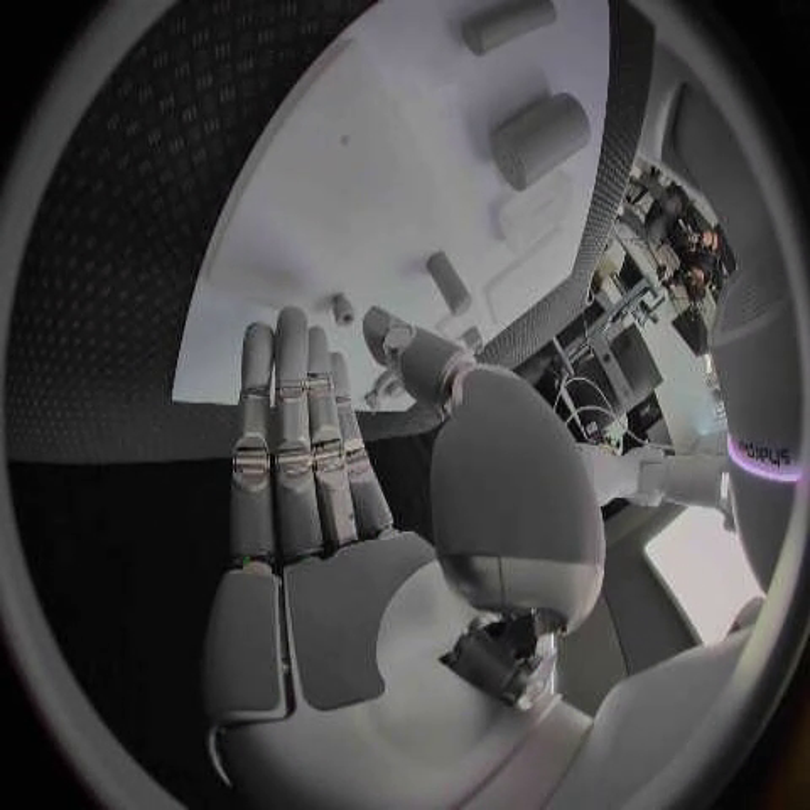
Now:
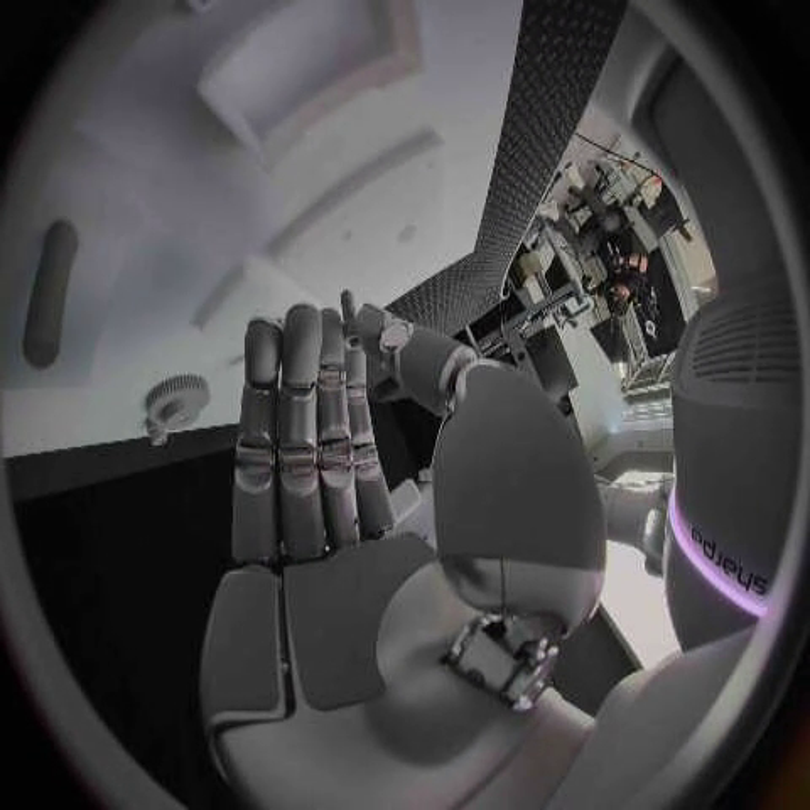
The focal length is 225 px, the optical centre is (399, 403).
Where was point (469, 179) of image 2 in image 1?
[572, 239]
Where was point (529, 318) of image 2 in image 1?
[609, 319]
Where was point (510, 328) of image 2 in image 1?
[593, 332]
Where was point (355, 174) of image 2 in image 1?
[529, 251]
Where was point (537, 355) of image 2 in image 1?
[621, 355]
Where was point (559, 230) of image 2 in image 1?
[626, 223]
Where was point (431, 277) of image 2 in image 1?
[544, 297]
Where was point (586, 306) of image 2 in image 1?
[662, 298]
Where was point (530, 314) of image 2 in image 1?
[611, 316]
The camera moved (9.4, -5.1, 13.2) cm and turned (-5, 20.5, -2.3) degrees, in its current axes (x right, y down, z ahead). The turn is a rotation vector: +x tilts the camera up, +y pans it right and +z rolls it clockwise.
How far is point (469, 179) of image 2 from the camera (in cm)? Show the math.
Same point in image 1: (572, 239)
Lens distortion: too large to triangulate
Depth by eye: about 13.3 cm
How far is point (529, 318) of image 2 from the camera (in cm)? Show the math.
Same point in image 1: (609, 319)
Lens distortion: too large to triangulate
Depth by eye: about 101.6 cm
